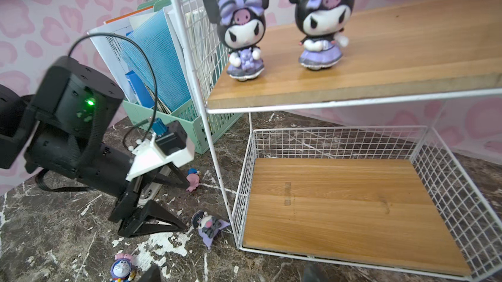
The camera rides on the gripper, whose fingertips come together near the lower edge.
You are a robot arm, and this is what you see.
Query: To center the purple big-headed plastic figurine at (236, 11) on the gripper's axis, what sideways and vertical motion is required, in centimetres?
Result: right by 0.2 cm; up by 11.4 cm
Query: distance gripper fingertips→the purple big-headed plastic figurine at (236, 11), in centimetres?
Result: 15.4 cm
